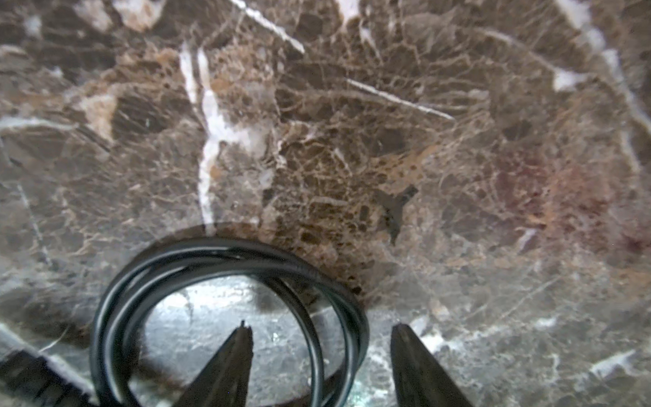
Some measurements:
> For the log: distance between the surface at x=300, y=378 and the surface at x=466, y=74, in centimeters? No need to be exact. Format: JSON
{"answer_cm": 13}
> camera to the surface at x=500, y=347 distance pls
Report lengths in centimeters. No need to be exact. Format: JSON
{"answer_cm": 12}
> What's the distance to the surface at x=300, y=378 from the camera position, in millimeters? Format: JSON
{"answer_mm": 118}
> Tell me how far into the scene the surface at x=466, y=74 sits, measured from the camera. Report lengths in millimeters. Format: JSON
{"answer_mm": 87}
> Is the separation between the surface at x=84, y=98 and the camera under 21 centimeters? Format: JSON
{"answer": true}
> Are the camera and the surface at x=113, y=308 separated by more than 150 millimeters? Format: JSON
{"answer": false}
